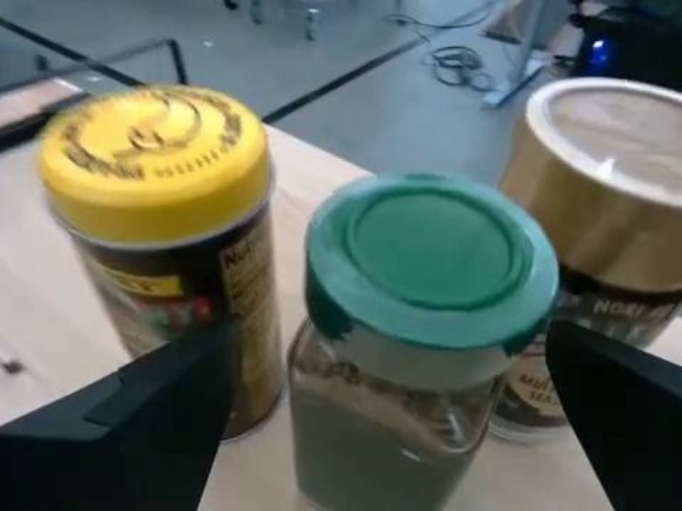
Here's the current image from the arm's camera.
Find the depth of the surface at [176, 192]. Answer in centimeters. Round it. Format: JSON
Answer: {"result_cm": 9}
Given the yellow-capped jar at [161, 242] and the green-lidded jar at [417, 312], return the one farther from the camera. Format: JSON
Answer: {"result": "yellow-capped jar"}
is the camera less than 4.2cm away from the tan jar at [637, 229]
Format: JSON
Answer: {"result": false}
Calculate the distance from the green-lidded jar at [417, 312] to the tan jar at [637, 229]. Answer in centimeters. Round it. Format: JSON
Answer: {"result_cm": 6}
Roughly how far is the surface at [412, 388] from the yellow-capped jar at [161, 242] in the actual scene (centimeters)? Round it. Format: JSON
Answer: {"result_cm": 6}
